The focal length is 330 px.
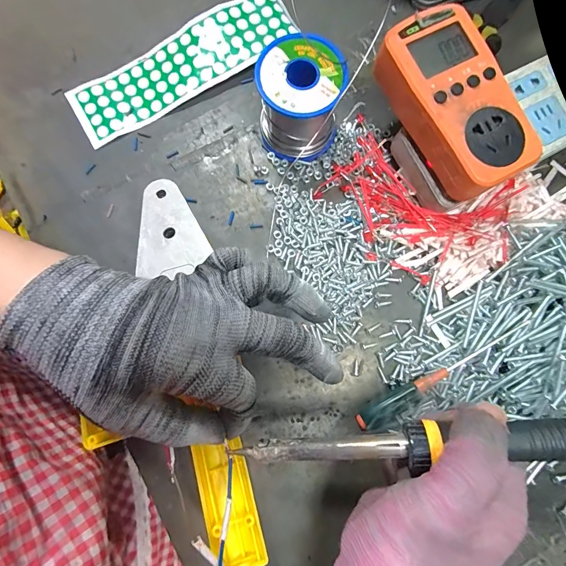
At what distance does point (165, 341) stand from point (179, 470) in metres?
0.161

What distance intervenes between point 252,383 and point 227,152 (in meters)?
0.207

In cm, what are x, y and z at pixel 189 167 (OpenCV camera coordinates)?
(-8.1, -10.0, 29.2)

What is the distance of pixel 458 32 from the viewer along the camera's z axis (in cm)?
23.0

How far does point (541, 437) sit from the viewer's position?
6.49 inches

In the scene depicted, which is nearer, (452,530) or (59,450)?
(452,530)

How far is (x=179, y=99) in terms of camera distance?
301mm

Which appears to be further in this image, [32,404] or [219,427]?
[32,404]

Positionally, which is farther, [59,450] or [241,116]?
[241,116]

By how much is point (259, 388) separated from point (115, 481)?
152 millimetres

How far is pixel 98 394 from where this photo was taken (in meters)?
0.155

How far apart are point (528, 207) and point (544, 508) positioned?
0.782ft

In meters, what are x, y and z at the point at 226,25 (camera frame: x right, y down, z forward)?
(-0.050, -0.231, 0.301)

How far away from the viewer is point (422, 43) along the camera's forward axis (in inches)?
8.94

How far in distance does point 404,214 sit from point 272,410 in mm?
190

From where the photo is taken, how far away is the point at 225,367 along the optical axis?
16.6cm

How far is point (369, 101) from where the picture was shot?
0.305m

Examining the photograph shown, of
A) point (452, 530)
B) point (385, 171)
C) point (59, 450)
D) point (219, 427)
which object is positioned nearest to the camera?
point (452, 530)

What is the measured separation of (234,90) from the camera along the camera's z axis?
1.007 feet

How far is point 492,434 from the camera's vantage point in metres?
0.153

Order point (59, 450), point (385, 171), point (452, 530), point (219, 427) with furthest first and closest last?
point (385, 171) > point (59, 450) > point (219, 427) > point (452, 530)

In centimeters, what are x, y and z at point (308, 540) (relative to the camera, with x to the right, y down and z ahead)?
(1.9, 19.2, 24.5)

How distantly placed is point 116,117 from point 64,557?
31.9 centimetres
